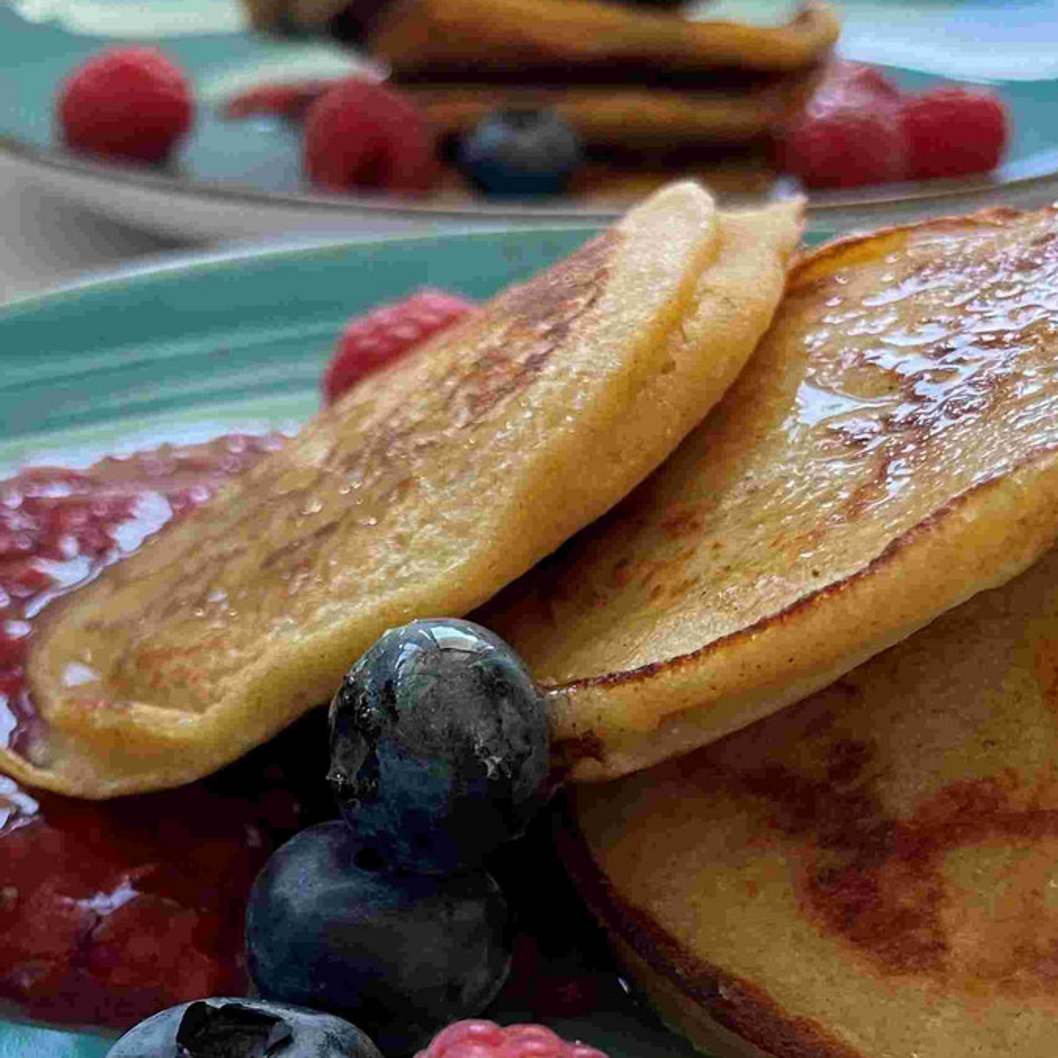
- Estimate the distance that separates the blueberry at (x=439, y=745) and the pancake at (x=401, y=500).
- 2.4 cm.
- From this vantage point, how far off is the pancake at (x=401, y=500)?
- 19.9 cm.
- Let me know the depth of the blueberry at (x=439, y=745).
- 18.2 cm.
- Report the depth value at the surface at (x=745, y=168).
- 34.5 cm.
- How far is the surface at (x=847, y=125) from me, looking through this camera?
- 33.1 cm.
